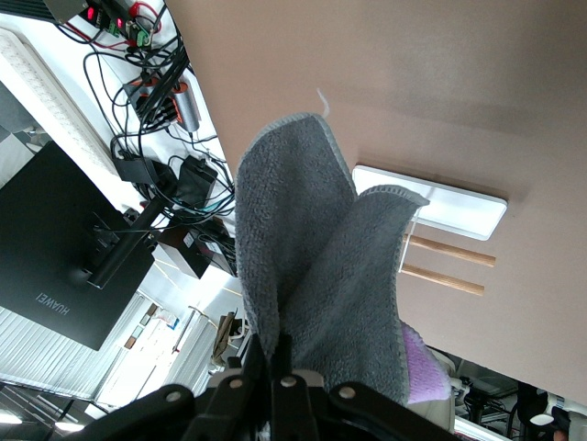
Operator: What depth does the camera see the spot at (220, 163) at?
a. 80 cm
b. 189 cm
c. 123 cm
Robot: a.
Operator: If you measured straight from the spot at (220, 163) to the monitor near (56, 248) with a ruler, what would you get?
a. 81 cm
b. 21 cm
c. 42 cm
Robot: c.
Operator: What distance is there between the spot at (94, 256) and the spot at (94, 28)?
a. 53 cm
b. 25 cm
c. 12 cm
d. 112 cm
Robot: a.
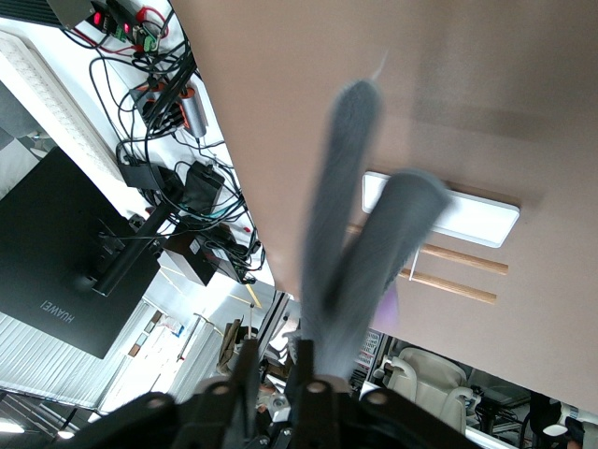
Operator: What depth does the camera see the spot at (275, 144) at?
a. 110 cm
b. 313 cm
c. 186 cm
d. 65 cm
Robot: d.
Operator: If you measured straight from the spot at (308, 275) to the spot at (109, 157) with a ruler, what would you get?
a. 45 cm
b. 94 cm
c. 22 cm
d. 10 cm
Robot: b.
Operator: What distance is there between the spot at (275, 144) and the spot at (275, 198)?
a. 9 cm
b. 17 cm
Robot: b.
